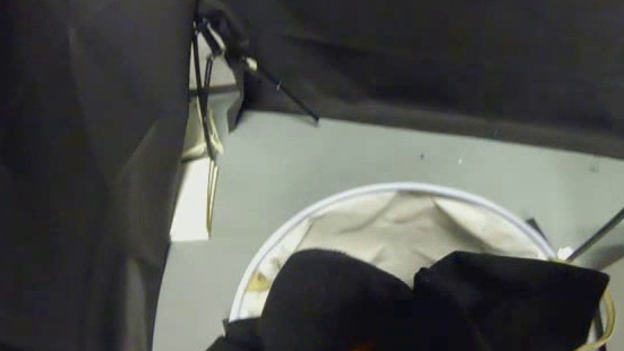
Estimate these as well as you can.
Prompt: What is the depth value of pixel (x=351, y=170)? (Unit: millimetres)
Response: 1063 millimetres

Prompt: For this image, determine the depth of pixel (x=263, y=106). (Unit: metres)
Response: 1.178 metres

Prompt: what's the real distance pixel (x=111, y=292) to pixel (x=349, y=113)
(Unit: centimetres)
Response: 87.6 centimetres

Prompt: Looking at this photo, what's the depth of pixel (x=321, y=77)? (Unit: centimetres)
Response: 99.0 centimetres

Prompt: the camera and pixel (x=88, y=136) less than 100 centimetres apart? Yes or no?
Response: yes

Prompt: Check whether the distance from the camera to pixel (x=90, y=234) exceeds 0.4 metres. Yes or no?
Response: yes

